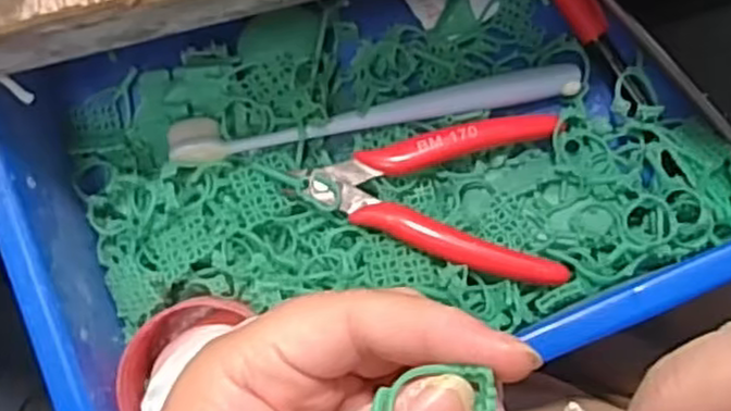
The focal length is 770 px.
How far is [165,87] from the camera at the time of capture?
34.6 cm

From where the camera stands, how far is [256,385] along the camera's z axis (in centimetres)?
18.0

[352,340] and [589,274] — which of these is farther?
[589,274]

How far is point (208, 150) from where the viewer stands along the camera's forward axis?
329mm

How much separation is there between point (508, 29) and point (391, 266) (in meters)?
0.125

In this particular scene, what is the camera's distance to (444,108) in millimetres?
347

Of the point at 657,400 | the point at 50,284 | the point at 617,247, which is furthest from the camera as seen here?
the point at 617,247

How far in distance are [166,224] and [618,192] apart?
7.72 inches

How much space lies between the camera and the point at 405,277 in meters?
0.324

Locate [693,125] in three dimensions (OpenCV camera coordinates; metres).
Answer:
(0.148, -0.036, 0.349)

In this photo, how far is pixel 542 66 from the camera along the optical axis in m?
0.353

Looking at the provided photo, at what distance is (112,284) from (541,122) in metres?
0.201

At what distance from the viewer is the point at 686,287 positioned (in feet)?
0.941

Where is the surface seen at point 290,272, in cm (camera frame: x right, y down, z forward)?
(-3.2, 2.9, 33.5)

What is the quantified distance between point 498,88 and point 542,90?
0.064ft

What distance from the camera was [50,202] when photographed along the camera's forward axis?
0.310 meters

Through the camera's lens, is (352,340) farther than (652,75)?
No

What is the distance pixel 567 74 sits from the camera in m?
0.350

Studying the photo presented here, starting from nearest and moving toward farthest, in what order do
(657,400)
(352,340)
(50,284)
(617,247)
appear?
(657,400), (352,340), (50,284), (617,247)

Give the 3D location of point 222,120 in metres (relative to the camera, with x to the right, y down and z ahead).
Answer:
(-0.063, -0.038, 0.340)

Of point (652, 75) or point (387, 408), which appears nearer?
point (387, 408)

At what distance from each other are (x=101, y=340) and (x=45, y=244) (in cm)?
5.0

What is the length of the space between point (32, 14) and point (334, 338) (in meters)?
0.136
